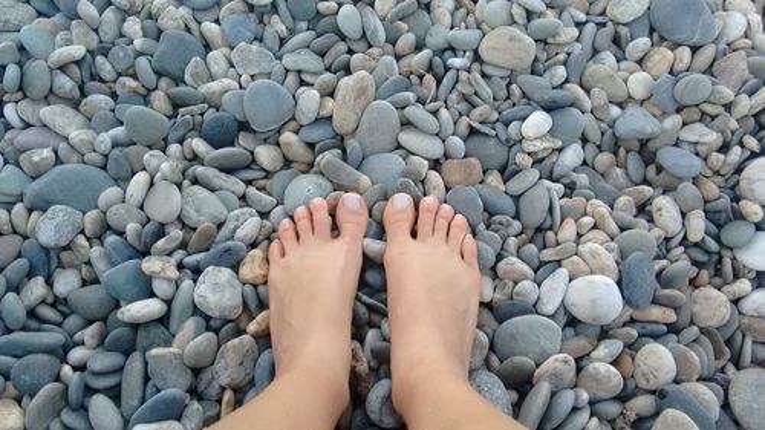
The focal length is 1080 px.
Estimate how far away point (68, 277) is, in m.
1.066
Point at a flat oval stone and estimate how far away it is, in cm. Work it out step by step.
Location: (68, 187)
Opposite edges: (25, 195), (113, 181)
Size in the image = sqrt((113 - 25)**2 + (195 - 181)**2) = 89 px
Physical size ~ 9.0 cm
Depth = focal length * physical size / size in the image = 1080 * 9.0 / 89 = 109.2 cm
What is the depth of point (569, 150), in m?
1.130
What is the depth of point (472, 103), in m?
1.141
